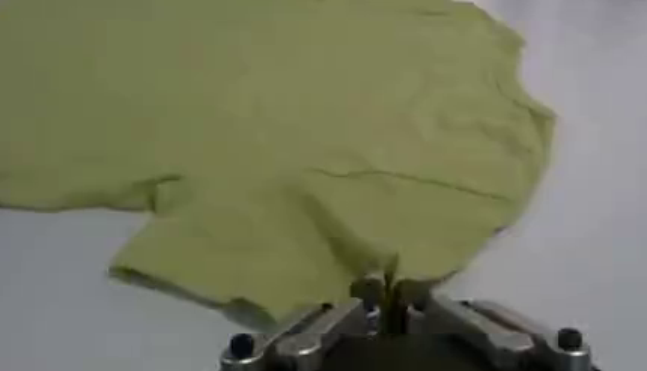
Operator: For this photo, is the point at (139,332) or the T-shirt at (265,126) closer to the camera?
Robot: It's the point at (139,332).
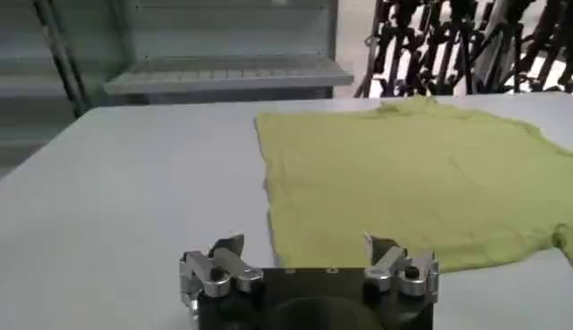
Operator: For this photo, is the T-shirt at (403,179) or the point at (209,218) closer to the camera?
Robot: It's the point at (209,218).
